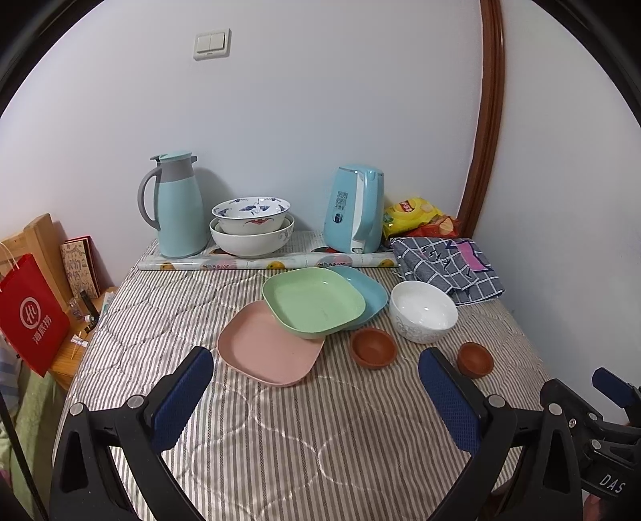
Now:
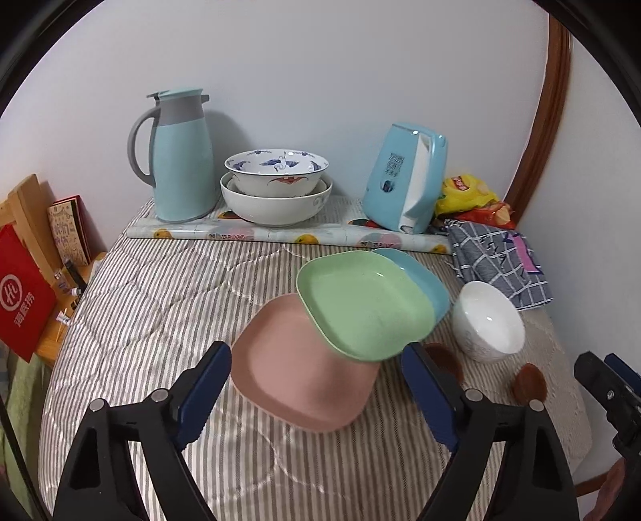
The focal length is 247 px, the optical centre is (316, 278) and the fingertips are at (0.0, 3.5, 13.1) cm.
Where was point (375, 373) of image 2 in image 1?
[320, 346]
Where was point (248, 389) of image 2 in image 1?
[232, 363]
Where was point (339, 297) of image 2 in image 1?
[295, 299]
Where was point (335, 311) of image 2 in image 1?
[291, 309]
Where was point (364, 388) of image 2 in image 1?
[312, 356]
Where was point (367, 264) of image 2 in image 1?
[316, 276]
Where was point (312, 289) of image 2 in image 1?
[275, 296]
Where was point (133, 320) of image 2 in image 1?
[147, 325]
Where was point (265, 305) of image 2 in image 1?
[242, 309]
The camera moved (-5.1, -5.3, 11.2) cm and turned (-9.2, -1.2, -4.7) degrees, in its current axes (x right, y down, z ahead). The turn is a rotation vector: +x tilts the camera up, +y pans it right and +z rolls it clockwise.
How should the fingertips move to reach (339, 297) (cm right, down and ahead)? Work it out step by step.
In image 1: (295, 299)
Lens distortion: small
With the camera's turn undone = (295, 299) rotated by (9.2, 1.2, 4.7) degrees = (300, 258)
Disparity in x = 300 - 339 = -39 px
Pixels from centre = 300 - 316 = -16 px
Depth = (focal length × move right - pixels from centre × move ahead) / disparity = (247 × (-5.1) - (-16) × 11.2) / (-39) = (-1259.7 - (-179.2)) / (-39) = -1080.5 / (-39) = 27.7 cm
Right of the camera = (x - centre x) × depth / focal length = (339 - 316) × 27.7 / 247 = 2.6 cm
Down from the camera = (y - centre y) × depth / focal length = (297 - 278) × 27.7 / 247 = 2.1 cm
From the fingertips = (right, down, depth) - fingertips = (2.6, 2.1, 27.7) - (0.0, 3.5, 13.1) = (2.6, -1.4, 14.6) cm
Between the fingers? no
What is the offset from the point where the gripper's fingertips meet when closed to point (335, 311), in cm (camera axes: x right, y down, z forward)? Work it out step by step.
In image 1: (291, 309)
Lens distortion: small
With the camera's turn undone = (291, 309) rotated by (9.2, 1.2, 4.7) degrees = (296, 267)
Disparity in y = 267 - 311 = -44 px
Pixels from centre = 267 - 278 = -11 px
Depth = (focal length × move down - pixels from centre × move ahead) / disparity = (247 × (-5.3) - (-11) × 11.2) / (-44) = (-1309.1 - (-123.2)) / (-44) = -1185.9 / (-44) = 27.0 cm
Right of the camera = (x - centre x) × depth / focal length = (335 - 316) × 27.0 / 247 = 2.1 cm
Down from the camera = (y - centre y) × depth / focal length = (311 - 278) × 27.0 / 247 = 3.6 cm
From the fingertips = (right, down, depth) - fingertips = (2.1, 3.6, 27.0) - (0.0, 3.5, 13.1) = (2.1, 0.1, 13.9) cm
Between the fingers? no
